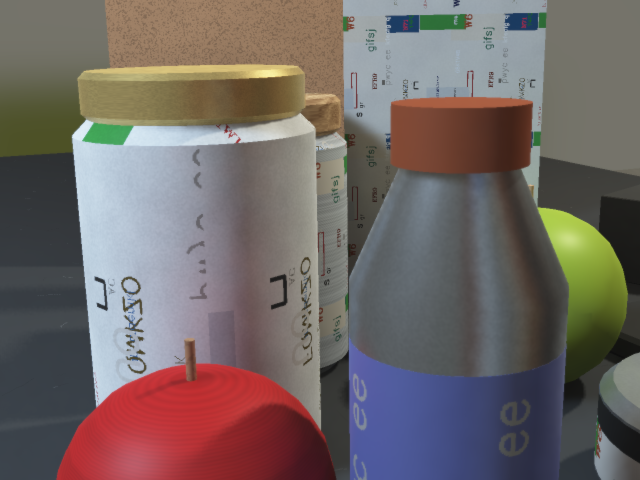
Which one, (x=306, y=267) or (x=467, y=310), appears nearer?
(x=467, y=310)

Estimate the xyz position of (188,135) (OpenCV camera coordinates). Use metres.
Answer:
(-0.038, -0.030, 0.235)

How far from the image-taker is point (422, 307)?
0.164 m

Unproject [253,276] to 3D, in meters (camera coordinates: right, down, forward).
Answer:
(-0.020, 0.011, 0.248)

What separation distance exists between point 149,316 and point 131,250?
0.068 ft

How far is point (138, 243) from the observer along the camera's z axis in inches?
9.52

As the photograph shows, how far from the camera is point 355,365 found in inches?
7.18

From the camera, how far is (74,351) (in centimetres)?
39.4

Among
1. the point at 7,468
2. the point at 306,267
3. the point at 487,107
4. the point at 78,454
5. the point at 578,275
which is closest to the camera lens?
the point at 487,107

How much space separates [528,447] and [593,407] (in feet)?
0.550

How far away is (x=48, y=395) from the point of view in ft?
1.132

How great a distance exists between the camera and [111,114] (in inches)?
9.44

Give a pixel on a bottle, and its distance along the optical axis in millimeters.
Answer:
(457, 305), 162 millimeters

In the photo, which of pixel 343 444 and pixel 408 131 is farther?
pixel 343 444

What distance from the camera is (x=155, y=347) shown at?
24.9 cm

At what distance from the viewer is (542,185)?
2.626 ft

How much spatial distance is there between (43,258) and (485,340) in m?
0.458
